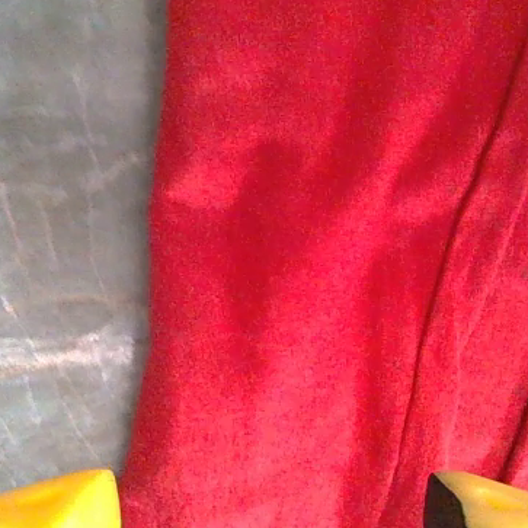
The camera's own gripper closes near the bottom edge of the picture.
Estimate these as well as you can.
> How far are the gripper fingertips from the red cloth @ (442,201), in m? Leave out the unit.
0.106
